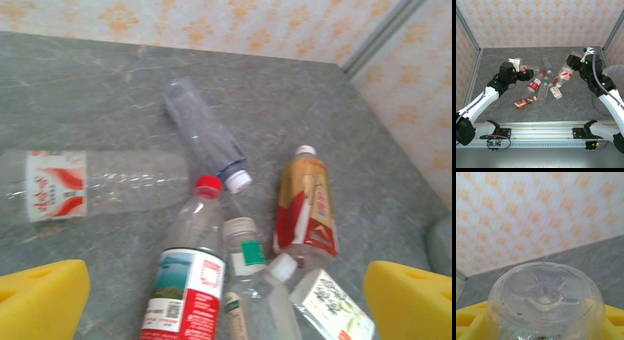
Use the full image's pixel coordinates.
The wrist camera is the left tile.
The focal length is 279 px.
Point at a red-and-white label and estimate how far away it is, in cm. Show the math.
Location: (56, 185)
Endpoints: (56, 152), (56, 218)
Apparent size = 218 - 152 = 66 px
Physical size ≈ 6.3 cm
Depth = focal length × physical size / apparent size = 279 × 6.3 / 66 = 26.6 cm
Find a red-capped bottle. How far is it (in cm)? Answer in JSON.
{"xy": [187, 276], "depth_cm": 25.0}
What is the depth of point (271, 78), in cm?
59.6
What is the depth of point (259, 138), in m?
0.478
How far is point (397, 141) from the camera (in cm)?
71.9
